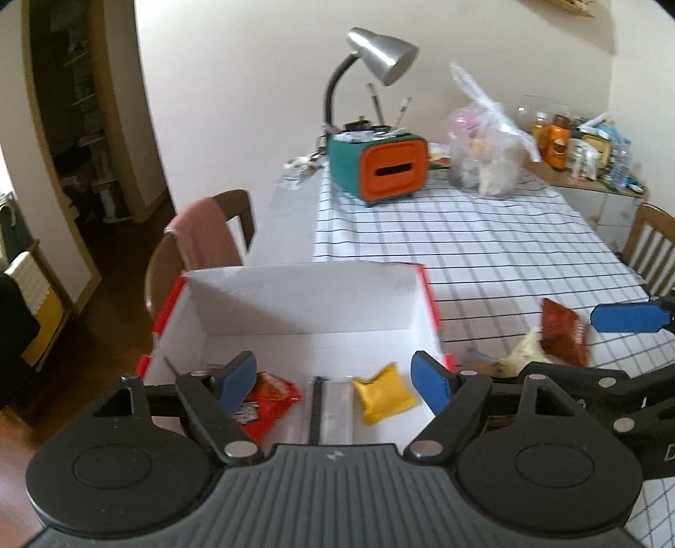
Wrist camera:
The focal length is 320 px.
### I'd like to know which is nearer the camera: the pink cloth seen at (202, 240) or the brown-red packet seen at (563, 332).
brown-red packet

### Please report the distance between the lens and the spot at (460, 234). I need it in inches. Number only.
23.0

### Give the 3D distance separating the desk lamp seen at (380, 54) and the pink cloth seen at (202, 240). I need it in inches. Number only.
23.9

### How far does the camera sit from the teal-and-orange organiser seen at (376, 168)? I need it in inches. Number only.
24.3

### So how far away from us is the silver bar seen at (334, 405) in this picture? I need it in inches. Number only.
12.2

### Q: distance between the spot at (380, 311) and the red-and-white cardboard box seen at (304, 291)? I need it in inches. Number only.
3.8

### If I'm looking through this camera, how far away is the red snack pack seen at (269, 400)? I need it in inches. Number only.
12.0

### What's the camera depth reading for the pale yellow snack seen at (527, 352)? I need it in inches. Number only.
11.9

